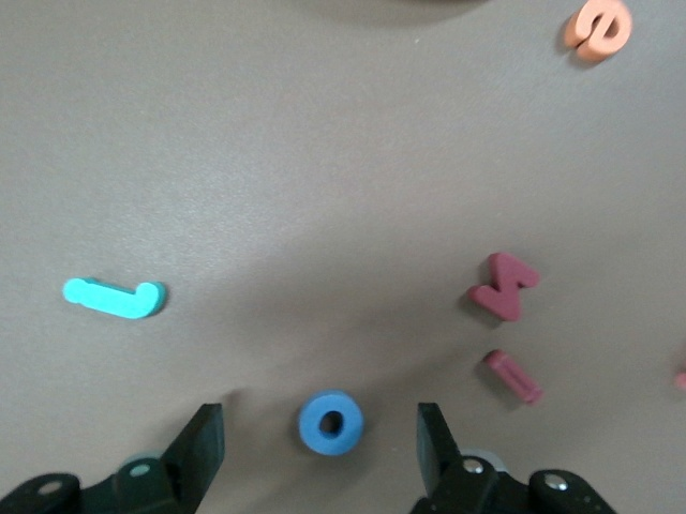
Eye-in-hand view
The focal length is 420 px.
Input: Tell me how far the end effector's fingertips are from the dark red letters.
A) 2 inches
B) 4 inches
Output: B)
